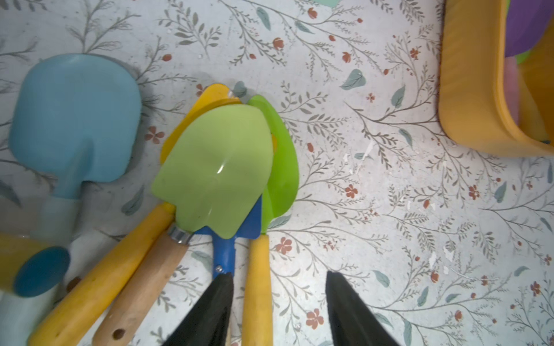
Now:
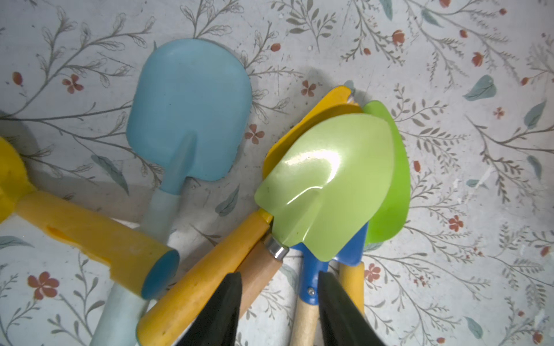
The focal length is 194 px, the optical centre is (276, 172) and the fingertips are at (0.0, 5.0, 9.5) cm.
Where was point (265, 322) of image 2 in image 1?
[185, 311]
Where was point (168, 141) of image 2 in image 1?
[60, 150]
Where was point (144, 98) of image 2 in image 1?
[28, 111]
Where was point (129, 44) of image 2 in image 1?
[12, 63]
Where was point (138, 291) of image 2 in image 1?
[11, 289]
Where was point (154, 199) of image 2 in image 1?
[47, 206]
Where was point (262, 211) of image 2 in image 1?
[165, 203]
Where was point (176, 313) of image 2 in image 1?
[72, 312]
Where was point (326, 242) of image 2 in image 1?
[226, 221]
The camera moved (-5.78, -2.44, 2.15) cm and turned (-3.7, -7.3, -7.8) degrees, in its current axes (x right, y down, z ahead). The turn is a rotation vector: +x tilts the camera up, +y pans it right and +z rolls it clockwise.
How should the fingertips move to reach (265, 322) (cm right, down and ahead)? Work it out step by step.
Match in image 1: (185, 311)
Lens distortion: small
With the camera's turn undone = (185, 311) rotated by (3.7, 7.3, 7.8) degrees = (201, 276)
Parallax in x = 201 - 265 = -64 px
Pixels from centre = 201 - 276 = -75 px
Depth = (focal length * move right - pixels from centre * move ahead) / parallax = (194 * (-5.78) - (-75) * 2.15) / (-64) = (-1121.32 - (-161.25)) / (-64) = -960.07 / (-64) = 15.0 cm
Right of the camera: about -0.8 cm
Down from the camera: about 10.8 cm
Offset = (right, down, depth) - fingertips = (-0.8, 10.8, 15.0) - (0.0, 5.0, 9.5) = (-0.8, 5.8, 5.5) cm
Is that point where the fingertips would close? no
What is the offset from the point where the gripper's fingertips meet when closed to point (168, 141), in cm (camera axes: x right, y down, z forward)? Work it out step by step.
Match in image 1: (60, 150)
Lens distortion: small
With the camera's turn undone = (60, 150) rotated by (3.7, 7.3, 7.8) degrees = (111, 116)
Parallax in x = 111 - 168 = -57 px
Pixels from centre = 111 - 276 = -165 px
Depth = (focal length * move right - pixels from centre * move ahead) / parallax = (194 * (-5.78) - (-165) * 2.15) / (-57) = (-1121.32 - (-354.75)) / (-57) = -766.57 / (-57) = 13.4 cm
Right of the camera = (x - centre x) * depth / focal length = (168 - 276) * 13.4 / 194 = -7.5 cm
Down from the camera = (y - centre y) * depth / focal length = (141 - 172) * 13.4 / 194 = -2.1 cm
Offset = (right, down, depth) - fingertips = (-7.5, -2.1, 13.4) - (0.0, 5.0, 9.5) = (-7.5, -7.1, 3.9) cm
Is that point where the fingertips would close? no
